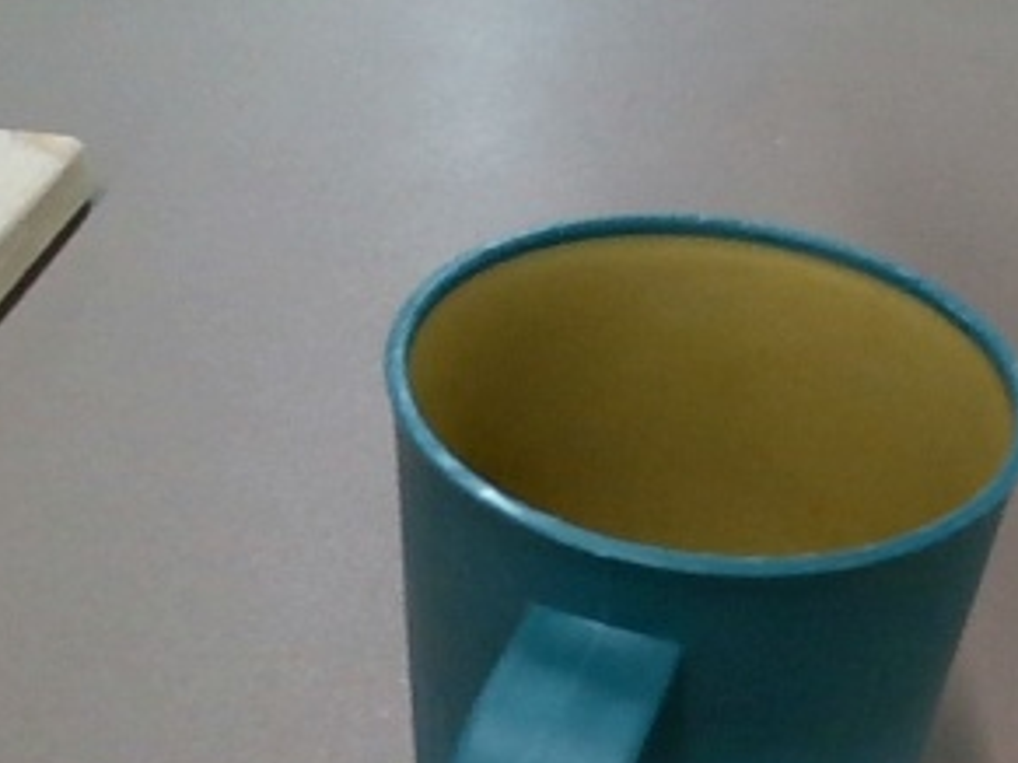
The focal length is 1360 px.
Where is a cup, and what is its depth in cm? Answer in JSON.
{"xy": [715, 456], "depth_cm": 21.3}
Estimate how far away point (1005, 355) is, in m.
0.18
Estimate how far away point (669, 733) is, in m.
0.15
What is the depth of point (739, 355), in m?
0.20
